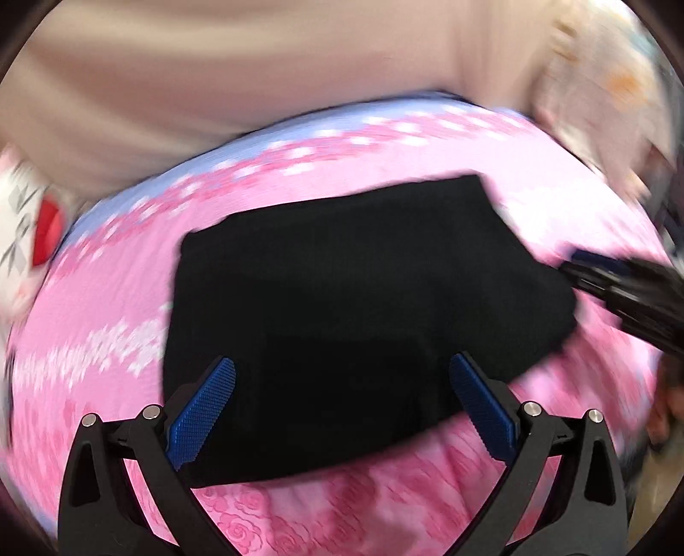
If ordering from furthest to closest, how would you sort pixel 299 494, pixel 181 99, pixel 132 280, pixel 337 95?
pixel 337 95, pixel 181 99, pixel 132 280, pixel 299 494

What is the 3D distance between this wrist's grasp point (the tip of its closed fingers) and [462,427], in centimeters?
11.4

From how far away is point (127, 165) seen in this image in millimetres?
406

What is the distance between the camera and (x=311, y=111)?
491 millimetres

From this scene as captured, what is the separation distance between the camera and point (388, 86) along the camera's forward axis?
17.38 inches

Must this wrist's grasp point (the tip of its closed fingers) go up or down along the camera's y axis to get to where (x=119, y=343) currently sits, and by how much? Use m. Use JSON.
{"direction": "down", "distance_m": 0.041}

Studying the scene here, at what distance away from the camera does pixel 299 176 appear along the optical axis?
0.362 metres

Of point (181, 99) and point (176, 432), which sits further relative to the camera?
point (181, 99)

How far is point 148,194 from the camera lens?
42.8 centimetres

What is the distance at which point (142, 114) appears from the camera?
0.320 metres

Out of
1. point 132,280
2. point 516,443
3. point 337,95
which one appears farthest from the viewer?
point 337,95

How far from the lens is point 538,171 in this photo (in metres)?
0.334

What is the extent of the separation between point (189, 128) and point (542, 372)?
650 millimetres

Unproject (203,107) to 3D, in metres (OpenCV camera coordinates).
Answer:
(-0.254, -0.314, 0.363)

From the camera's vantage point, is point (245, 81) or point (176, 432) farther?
point (245, 81)

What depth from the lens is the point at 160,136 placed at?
0.389 meters

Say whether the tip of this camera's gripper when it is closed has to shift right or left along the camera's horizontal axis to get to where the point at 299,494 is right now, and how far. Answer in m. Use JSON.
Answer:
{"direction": "left", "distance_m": 0.028}

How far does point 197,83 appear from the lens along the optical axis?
0.998 ft

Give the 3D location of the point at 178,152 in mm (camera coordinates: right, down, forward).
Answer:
(-349, -272, 443)

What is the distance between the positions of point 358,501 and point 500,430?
0.127 meters

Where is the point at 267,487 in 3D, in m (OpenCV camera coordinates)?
(-0.051, 0.147, 0.136)

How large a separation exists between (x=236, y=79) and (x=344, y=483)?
1.773 ft

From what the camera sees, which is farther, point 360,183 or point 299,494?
point 360,183

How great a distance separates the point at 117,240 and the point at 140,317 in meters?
0.236

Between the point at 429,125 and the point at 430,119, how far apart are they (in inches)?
1.19

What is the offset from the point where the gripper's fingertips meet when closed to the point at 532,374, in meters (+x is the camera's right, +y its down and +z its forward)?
(0.159, 0.045, 0.033)

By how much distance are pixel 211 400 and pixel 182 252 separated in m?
0.253
